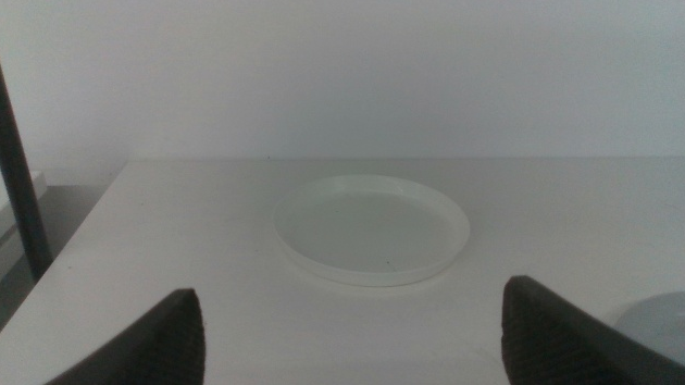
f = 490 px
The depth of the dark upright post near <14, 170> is 39.6 cm.
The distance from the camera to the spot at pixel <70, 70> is 60.0 cm.
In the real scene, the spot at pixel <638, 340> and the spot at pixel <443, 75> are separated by 37.8 cm, point to point.
